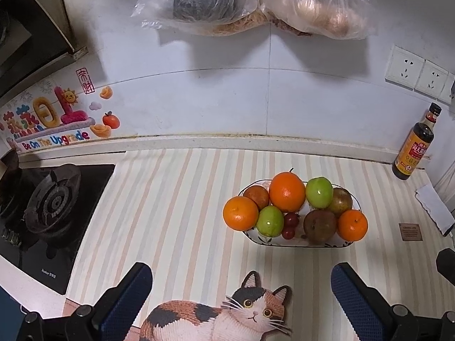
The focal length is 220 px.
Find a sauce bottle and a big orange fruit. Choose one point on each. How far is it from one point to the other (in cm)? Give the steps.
Sauce bottle: at (420, 138), depth ~ 39.3 cm
Big orange fruit: at (239, 211), depth ~ 38.4 cm
Gap across the image ~ 48.2 cm
Depth gap = 39.3 - 38.4 = 0.9 cm
Total distance = sqrt(gap across the image**2 + depth gap**2) = sqrt(48.2**2 + 0.9**2) = 48.2 cm
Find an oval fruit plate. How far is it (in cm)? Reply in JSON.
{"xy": [299, 241], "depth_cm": 41.2}
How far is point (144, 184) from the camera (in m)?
0.529
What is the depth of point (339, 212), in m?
0.406
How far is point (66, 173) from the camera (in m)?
0.521
